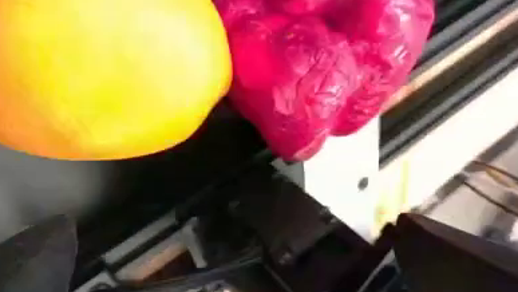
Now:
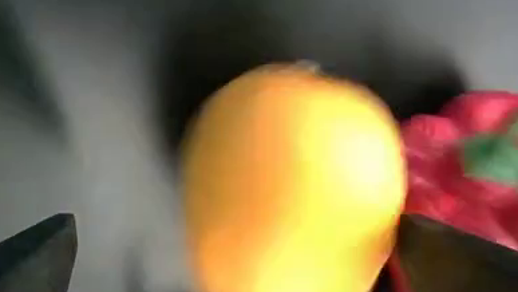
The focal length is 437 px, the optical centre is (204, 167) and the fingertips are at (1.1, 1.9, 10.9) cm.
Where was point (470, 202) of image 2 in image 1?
[296, 16]
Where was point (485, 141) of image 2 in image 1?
out of view
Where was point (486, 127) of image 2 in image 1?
out of view
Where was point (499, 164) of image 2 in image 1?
out of view
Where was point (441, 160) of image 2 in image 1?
out of view
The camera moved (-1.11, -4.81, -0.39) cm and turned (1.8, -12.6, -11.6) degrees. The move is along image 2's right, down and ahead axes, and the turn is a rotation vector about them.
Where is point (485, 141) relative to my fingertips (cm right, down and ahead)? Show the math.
In image 1: out of view, so can't triangulate
Depth ≈ 13.1 cm
Right of the camera = (x − centre x) × depth ÷ focal length = (485 − 204) × 13.1 ÷ 437 = 8.4 cm
Down from the camera = (y − centre y) × depth ÷ focal length = (141 − 167) × 13.1 ÷ 437 = -0.8 cm
From the fingertips = (right, down, depth) − fingertips = (8.4, -0.8, 13.1) − (1.1, 1.9, 10.9) = (7.3, -2.7, 2.2) cm
Between the fingers? no
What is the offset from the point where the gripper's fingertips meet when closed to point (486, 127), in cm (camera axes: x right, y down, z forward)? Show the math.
In image 1: out of view, so can't triangulate
Depth ≈ 13.5 cm
Right of the camera = (x − centre x) × depth ÷ focal length = (486 − 204) × 13.5 ÷ 437 = 8.7 cm
Down from the camera = (y − centre y) × depth ÷ focal length = (127 − 167) × 13.5 ÷ 437 = -1.2 cm
From the fingertips = (right, down, depth) − fingertips = (8.7, -1.2, 13.5) − (1.1, 1.9, 10.9) = (7.6, -3.1, 2.6) cm
Between the fingers? no
